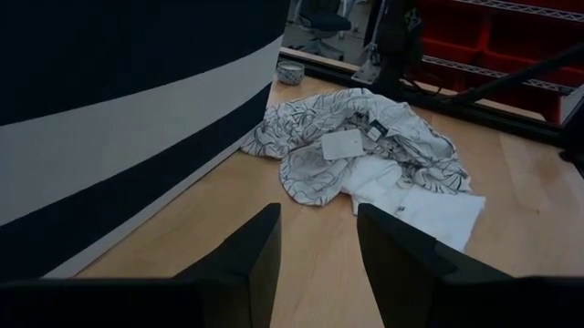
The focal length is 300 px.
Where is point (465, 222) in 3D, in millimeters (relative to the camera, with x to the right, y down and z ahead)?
(200, 65, 343)

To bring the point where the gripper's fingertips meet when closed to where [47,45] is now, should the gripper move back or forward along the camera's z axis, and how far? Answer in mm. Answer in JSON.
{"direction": "forward", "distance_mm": 33}

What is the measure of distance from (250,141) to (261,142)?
0.058ft

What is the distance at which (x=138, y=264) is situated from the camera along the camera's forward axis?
0.853ft

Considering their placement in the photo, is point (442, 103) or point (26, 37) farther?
point (442, 103)

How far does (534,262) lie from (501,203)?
0.098 metres

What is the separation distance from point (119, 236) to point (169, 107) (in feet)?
0.415

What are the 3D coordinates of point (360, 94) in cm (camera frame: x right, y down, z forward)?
(10.0, -10.9, 44.2)

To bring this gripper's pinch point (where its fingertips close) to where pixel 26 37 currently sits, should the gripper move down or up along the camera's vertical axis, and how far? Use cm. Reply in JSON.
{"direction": "up", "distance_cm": 7.9}

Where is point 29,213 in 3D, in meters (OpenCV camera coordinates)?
(-0.162, 0.029, 0.179)

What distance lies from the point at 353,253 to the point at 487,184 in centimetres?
26.7

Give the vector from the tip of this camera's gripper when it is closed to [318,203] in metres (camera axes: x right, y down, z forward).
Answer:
(0.018, 0.024, 0.240)

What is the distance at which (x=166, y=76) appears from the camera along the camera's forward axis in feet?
0.708

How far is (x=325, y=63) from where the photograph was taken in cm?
75.9

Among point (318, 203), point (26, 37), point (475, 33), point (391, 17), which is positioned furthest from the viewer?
point (475, 33)

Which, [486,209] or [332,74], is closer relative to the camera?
[486,209]

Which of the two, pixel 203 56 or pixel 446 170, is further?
pixel 446 170

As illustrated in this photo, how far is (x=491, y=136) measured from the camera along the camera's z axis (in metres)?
0.567

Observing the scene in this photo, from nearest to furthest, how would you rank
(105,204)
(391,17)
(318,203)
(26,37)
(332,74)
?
(26,37) < (105,204) < (318,203) < (391,17) < (332,74)

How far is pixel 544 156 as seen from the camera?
0.529m

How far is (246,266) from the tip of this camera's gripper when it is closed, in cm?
5.1

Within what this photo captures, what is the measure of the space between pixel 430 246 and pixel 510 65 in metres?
2.077

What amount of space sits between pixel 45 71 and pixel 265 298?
0.160m

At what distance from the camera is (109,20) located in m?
0.159

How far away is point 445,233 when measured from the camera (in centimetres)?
32.7

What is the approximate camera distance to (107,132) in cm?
19.7

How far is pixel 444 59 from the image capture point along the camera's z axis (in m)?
1.818
